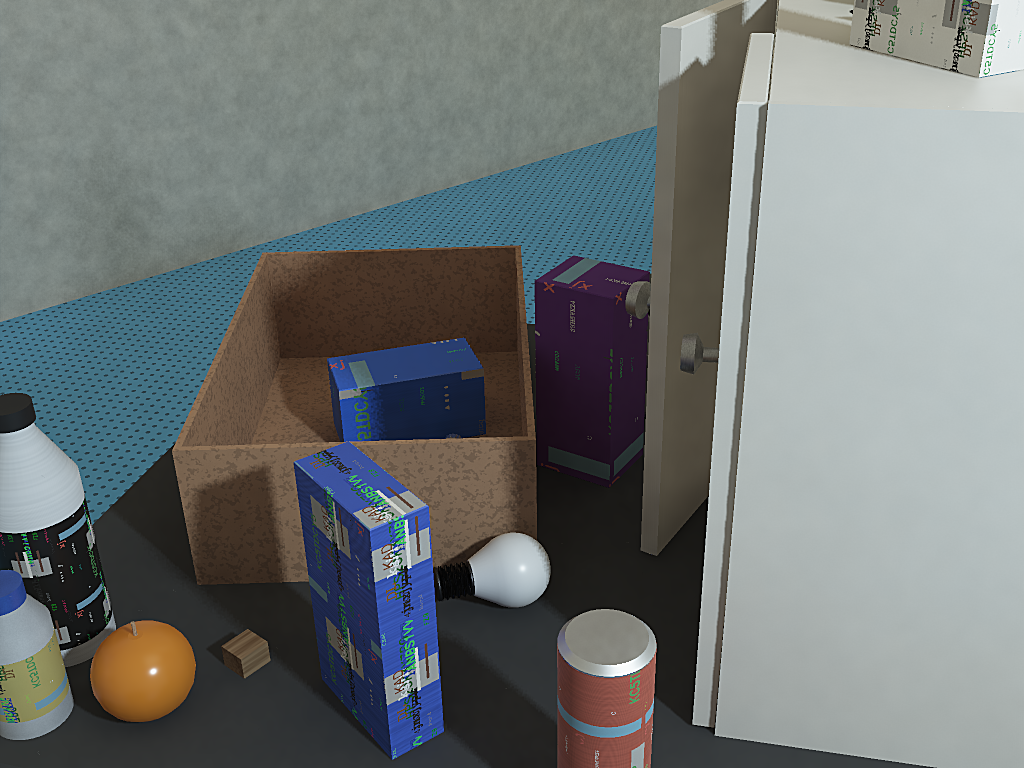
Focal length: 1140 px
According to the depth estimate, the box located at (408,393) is 101.2 cm from the camera.
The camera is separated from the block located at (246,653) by 77.9 cm.
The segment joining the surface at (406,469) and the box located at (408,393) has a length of 19.1 cm.
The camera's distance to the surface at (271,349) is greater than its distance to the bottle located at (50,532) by 40.7 cm.
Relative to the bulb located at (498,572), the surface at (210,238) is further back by 289.0 cm.
